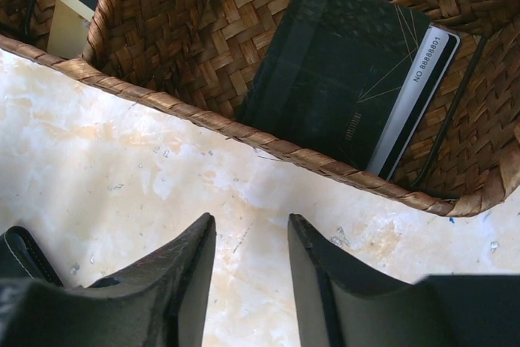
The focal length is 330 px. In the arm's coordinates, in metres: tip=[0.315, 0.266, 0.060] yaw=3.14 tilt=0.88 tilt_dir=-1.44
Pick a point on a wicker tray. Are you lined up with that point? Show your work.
Wicker tray: at (178, 44)
Spot straight below the gripper: (265, 210)
Gap right in the picture ≈ -0.046 m
Gap up in the picture ≈ 0.091 m
Picture right, in the arm's axes = (cos(yaw), sin(yaw)) = (cos(3.14), sin(3.14)) = (-1.000, 0.002)
Picture up, in the arm's axes = (-sin(yaw), cos(yaw)) = (-0.002, -1.000)
Move = gap right * picture right + gap up * picture up = -0.046 * (-1.000, 0.002) + 0.091 * (-0.002, -1.000) = (0.046, -0.091) m
New position = tip + move = (0.315, 0.266) + (0.046, -0.091) = (0.361, 0.175) m
Distance to move = sqrt(0.046^2 + (-0.091)^2) = 0.102 m
Lined up (within 0.02 m)? 0.102 >= 0.02, so no
